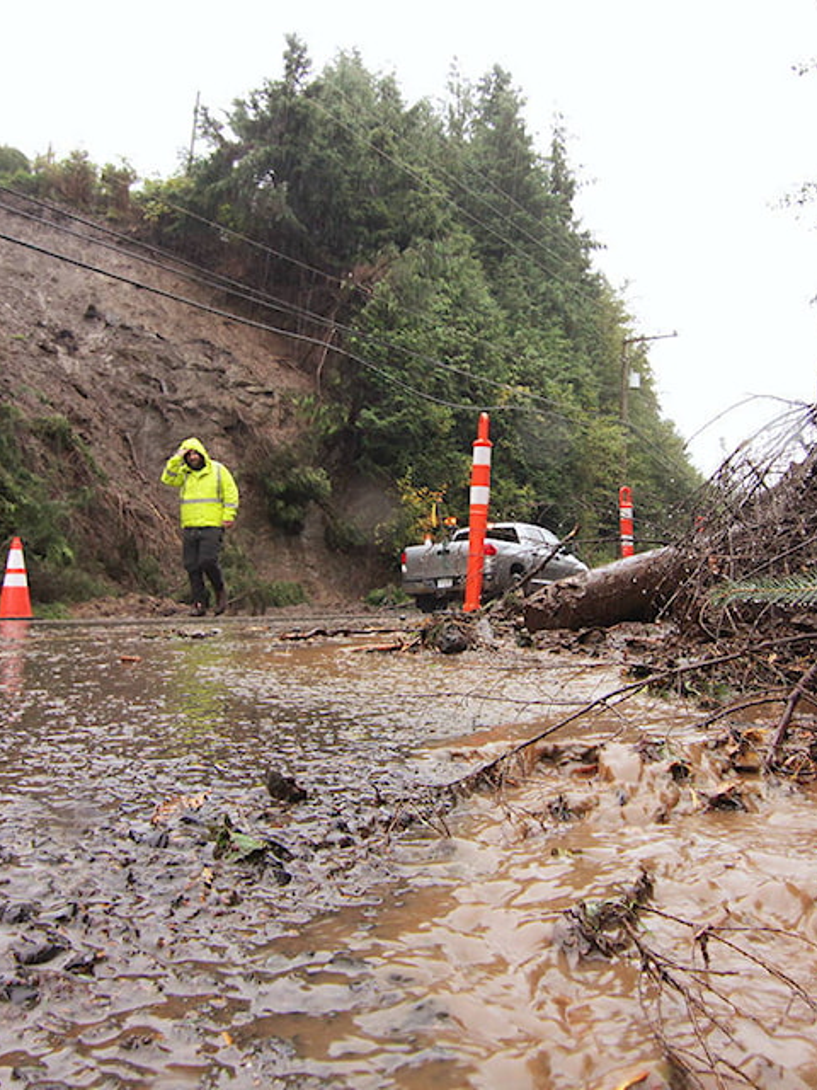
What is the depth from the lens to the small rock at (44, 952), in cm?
106.9
